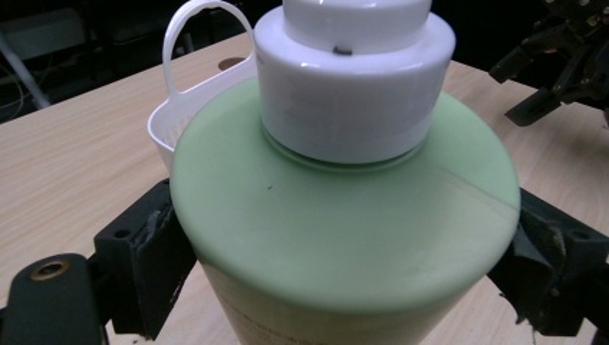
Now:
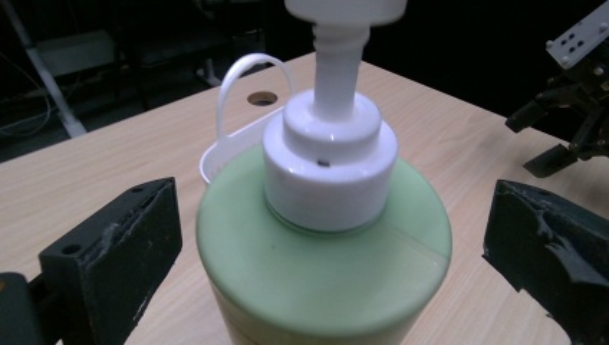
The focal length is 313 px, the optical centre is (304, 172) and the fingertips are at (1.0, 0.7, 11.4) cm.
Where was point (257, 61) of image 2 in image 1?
[206, 4]
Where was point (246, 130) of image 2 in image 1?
[203, 85]
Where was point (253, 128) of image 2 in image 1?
[211, 83]
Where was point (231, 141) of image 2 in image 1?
[186, 98]
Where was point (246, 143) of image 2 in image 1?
[204, 97]
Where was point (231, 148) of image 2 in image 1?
[187, 106]
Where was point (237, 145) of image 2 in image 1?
[193, 102]
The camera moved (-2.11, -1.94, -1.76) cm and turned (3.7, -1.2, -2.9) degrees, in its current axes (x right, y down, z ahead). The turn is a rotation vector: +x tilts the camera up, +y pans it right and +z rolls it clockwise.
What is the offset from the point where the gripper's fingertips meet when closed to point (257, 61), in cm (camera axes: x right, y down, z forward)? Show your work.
In image 1: (206, 4)
Lens distortion: small
Without the rotation = (206, 4) rotated by (-3.7, 1.2, 2.9) degrees = (224, 26)
Shift in y = 26 - 61 = -35 px
Pixels from centre = 26 - 172 = -146 px
Depth = (focal length * move down - pixels from centre * move ahead) / shift = (313 * (-1.94) - (-146) * (-1.76)) / (-35) = (-607.22 - 256.96) / (-35) = -864.18 / (-35) = 24.7 cm
Right of the camera = (x - centre x) * depth / focal length = (257 - 304) * 24.7 / 313 = -3.7 cm
Down from the camera = (y - centre y) * depth / focal length = (61 - 172) * 24.7 / 313 = -8.8 cm
From the fingertips = (right, down, depth) - fingertips = (-3.7, -8.8, 24.7) - (1.0, 0.7, 11.4) = (-4.7, -9.5, 13.3) cm
If I closed now, would that point be between the fingertips? no
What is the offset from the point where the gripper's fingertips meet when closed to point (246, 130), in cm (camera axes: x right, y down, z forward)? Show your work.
In image 1: (203, 85)
Lens distortion: small
Without the rotation = (203, 85) rotated by (-3.7, 1.2, 2.9) degrees = (216, 102)
Shift in x = 216 - 246 = -30 px
Pixels from centre = 216 - 304 = -88 px
Depth = (focal length * move right - pixels from centre * move ahead) / shift = (313 * (-2.11) - (-88) * (-1.76)) / (-30) = (-660.43 - 154.88) / (-30) = -815.31 / (-30) = 27.2 cm
Right of the camera = (x - centre x) * depth / focal length = (246 - 304) * 27.2 / 313 = -5.0 cm
Down from the camera = (y - centre y) * depth / focal length = (130 - 172) * 27.2 / 313 = -3.6 cm
From the fingertips = (right, down, depth) - fingertips = (-5.0, -3.6, 27.2) - (1.0, 0.7, 11.4) = (-6.0, -4.3, 15.8) cm
If I closed now, would that point be between the fingertips? no
